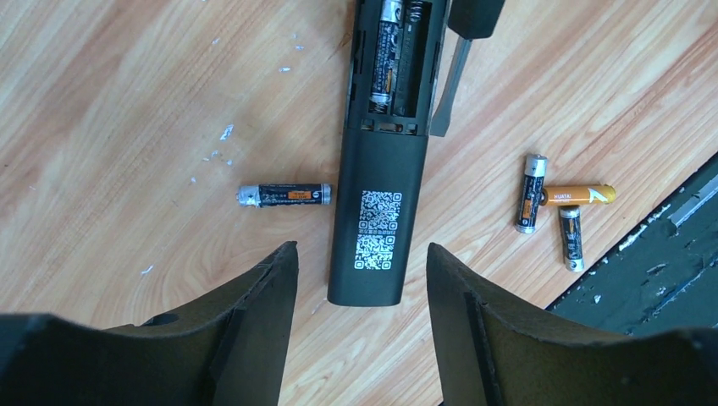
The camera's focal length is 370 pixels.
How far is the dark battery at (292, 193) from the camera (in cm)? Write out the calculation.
Physical size ≈ 4.2 cm
Endpoints: (236, 197), (330, 192)
Size in the image = √((330 - 236)² + (197 - 192)²) = 94 px
Depth = focal length × physical size / size in the image = 370 × 4.2 / 94 = 16.5 cm
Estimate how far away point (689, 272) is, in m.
0.241
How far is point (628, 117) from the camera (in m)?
0.197
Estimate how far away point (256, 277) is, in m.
0.103
